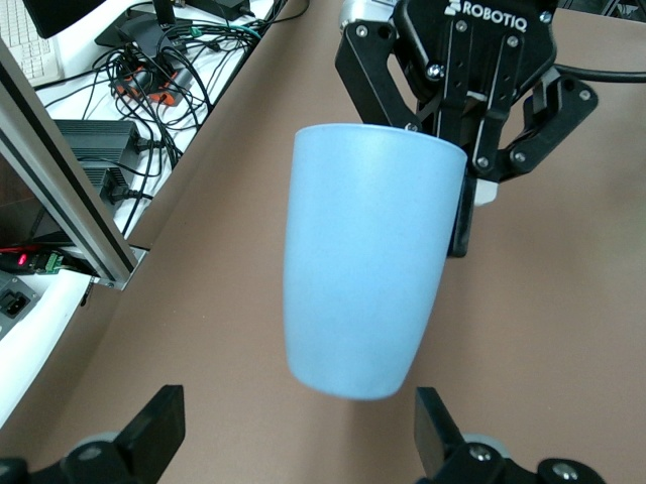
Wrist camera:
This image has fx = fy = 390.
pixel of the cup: (363, 262)
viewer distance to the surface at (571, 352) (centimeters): 54.9
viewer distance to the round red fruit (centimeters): not in frame
